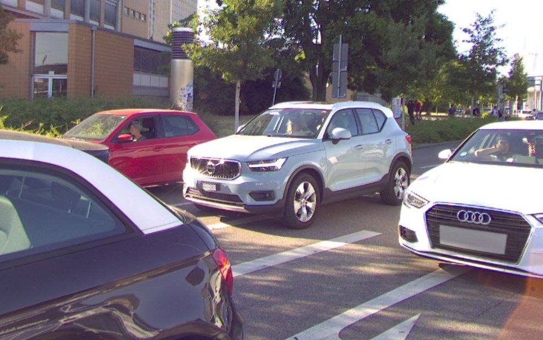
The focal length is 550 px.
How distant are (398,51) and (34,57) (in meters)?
17.4

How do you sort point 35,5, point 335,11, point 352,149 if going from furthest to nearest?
point 35,5, point 335,11, point 352,149

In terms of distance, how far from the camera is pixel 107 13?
53804 millimetres

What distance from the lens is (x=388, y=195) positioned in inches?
369

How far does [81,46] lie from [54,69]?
11.3ft

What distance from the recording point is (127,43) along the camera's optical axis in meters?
30.8

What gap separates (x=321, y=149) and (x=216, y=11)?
8797 millimetres

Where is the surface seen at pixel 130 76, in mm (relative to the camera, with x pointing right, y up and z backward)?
(-8246, 5177, -31423)

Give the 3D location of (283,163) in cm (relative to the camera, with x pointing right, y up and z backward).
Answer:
(13, 8, -710)

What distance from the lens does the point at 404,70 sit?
1006 inches

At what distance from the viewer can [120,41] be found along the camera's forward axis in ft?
98.3

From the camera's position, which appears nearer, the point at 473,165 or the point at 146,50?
the point at 473,165

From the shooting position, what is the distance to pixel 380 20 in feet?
101

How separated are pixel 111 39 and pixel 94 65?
229 cm

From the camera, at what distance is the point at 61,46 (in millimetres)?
29120

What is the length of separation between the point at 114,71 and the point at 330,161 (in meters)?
24.3

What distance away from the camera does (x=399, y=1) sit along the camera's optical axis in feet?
119

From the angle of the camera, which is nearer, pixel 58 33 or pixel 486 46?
pixel 58 33

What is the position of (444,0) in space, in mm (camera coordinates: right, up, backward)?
(10616, 10149, -35573)

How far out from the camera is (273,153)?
7.03 meters

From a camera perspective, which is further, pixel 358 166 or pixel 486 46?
pixel 486 46

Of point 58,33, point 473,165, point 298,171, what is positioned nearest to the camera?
point 473,165

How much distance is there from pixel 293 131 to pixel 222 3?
8.41 metres
